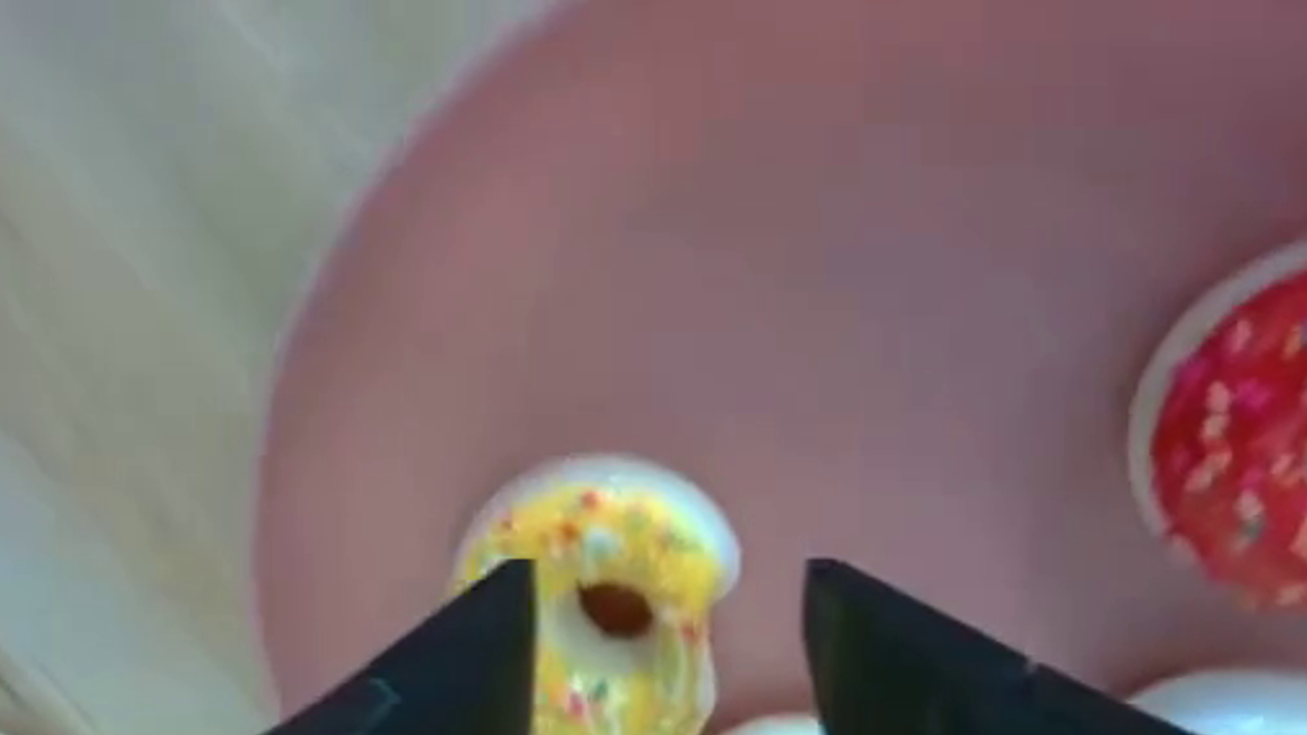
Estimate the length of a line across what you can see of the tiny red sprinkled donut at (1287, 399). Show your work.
Actual span ≈ 4.8 cm
Edge pixels: (1283, 249), (1283, 606)
Apparent span = 606 - 249 = 357 px
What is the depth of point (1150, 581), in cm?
13.1
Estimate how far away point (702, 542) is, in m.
0.132
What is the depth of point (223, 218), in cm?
14.3
